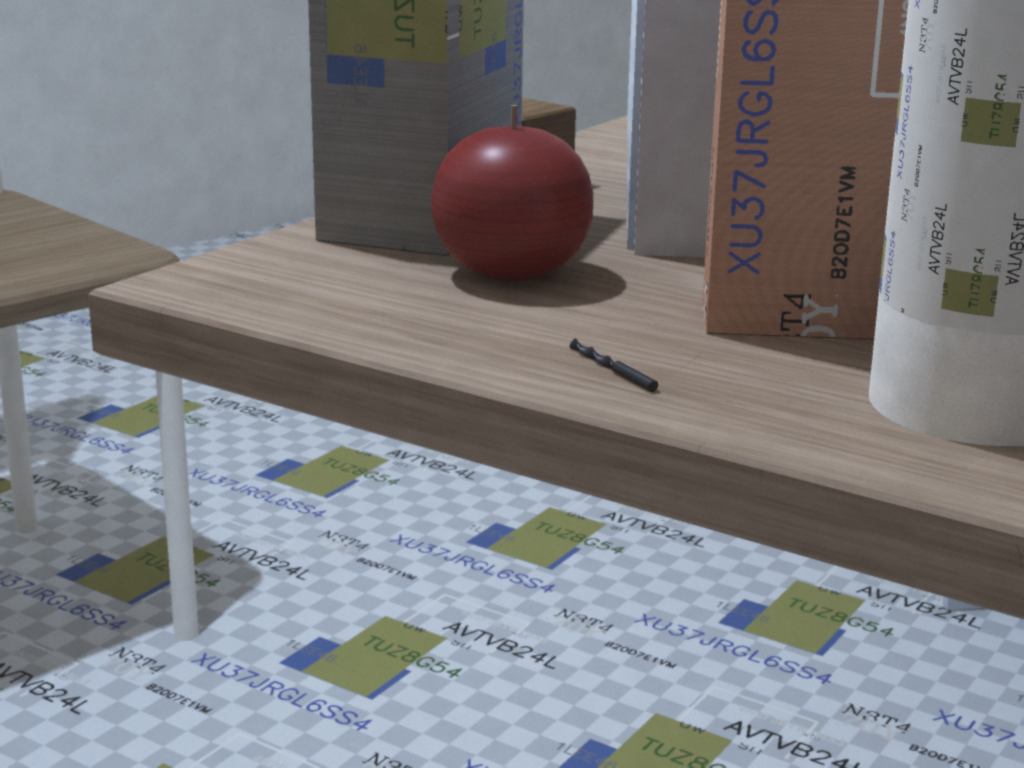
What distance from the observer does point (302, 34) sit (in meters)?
3.456

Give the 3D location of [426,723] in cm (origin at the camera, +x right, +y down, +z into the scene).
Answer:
(-9.2, 36.4, 170.7)

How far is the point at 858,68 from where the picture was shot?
1.974 ft

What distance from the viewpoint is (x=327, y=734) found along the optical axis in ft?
5.527

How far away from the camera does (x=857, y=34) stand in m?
0.597

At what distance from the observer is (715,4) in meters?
0.704

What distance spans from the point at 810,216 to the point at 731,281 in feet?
0.131

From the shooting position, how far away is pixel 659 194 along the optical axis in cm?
73.6

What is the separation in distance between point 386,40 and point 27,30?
8.219ft

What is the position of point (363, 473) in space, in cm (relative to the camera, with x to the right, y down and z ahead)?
(-21.5, 13.0, 230.7)

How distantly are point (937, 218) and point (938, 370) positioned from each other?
5.2 centimetres

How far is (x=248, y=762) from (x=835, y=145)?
1197 mm

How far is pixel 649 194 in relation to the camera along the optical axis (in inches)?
29.01

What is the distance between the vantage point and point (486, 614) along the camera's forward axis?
192.8 cm

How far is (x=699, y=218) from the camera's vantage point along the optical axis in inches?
29.10

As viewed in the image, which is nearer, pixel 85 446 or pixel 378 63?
pixel 378 63

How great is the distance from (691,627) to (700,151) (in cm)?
125.0

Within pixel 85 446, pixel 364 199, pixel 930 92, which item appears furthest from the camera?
pixel 85 446

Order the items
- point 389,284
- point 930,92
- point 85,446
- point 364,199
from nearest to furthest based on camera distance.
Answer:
point 930,92 < point 389,284 < point 364,199 < point 85,446

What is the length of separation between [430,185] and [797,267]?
0.611 ft

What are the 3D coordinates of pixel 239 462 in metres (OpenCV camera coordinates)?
(-0.400, 0.115, 2.337)

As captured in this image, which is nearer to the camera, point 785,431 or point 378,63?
point 785,431
